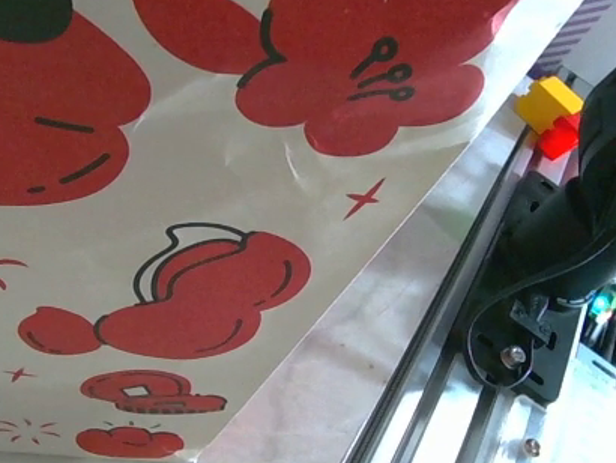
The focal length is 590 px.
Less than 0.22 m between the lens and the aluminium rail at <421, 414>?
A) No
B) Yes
A
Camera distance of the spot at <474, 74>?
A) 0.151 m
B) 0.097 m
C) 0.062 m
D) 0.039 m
B
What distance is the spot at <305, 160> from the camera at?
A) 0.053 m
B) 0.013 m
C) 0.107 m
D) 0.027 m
C
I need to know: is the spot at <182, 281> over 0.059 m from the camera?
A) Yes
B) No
A
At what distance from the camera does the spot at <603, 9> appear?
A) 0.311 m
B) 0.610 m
B
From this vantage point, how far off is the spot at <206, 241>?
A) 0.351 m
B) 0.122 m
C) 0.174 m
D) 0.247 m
B
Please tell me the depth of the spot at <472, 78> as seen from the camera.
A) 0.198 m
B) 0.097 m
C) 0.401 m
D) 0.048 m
B
